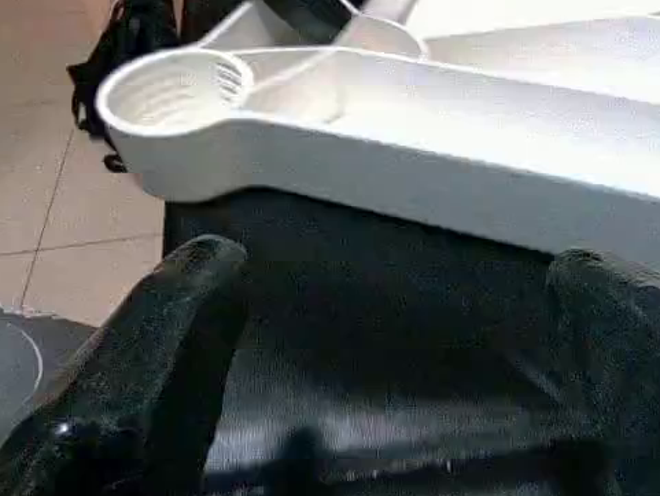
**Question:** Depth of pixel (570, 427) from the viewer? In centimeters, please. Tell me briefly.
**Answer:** The estimated depth of pixel (570, 427) from the camera is 18cm.

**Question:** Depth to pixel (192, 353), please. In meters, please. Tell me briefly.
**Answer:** The camera sees pixel (192, 353) at a depth of 0.08m.

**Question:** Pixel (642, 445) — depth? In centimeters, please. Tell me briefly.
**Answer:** The estimated depth of pixel (642, 445) from the camera is 7cm.

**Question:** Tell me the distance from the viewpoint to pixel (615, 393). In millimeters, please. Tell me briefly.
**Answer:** From the lens, pixel (615, 393) is about 79mm away.

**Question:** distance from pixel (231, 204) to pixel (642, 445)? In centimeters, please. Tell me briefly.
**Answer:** Pixel (231, 204) and pixel (642, 445) sit about 20cm from each other.

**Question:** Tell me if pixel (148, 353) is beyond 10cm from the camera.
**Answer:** no

